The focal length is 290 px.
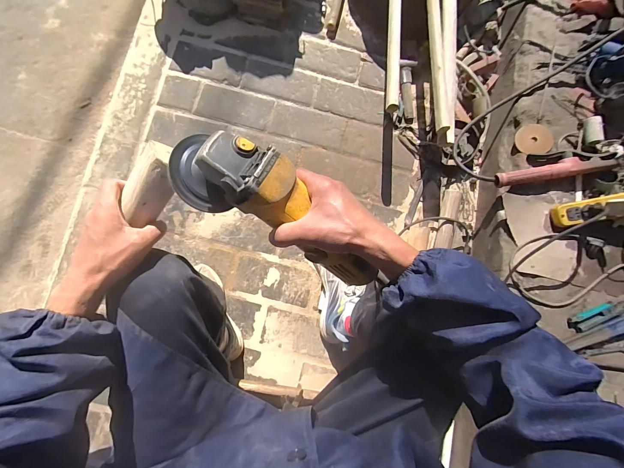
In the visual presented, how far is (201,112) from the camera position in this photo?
939mm

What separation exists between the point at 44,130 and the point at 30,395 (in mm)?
1227

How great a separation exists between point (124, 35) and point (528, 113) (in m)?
1.514

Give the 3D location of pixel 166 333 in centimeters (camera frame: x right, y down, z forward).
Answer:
(-18.3, 12.6, 36.9)

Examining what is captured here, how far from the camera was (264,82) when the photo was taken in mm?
971

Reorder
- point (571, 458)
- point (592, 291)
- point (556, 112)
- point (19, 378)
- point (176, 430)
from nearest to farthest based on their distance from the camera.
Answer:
1. point (571, 458)
2. point (19, 378)
3. point (176, 430)
4. point (592, 291)
5. point (556, 112)

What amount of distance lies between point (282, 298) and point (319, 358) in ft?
0.656

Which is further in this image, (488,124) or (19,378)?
(488,124)

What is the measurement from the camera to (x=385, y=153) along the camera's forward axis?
37.84 inches

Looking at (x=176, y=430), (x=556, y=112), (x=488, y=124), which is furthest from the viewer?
(x=488, y=124)

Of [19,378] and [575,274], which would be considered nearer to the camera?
[19,378]

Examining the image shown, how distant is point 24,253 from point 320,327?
1091 millimetres

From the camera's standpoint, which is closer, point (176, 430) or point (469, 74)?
point (176, 430)

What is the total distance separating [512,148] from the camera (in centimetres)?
85.9

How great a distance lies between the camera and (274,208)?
1.025 ft

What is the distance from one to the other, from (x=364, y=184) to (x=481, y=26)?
69.2cm

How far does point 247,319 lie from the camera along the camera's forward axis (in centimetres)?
84.8

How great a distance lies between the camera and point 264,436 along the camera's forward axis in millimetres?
338

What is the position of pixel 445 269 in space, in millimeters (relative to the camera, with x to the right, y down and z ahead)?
(128, 34, 282)

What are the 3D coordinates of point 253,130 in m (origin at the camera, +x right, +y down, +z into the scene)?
(-0.186, -0.333, 0.938)

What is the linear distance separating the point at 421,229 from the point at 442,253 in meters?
0.565

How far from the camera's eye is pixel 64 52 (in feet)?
3.811

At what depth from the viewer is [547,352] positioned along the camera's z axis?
270 mm
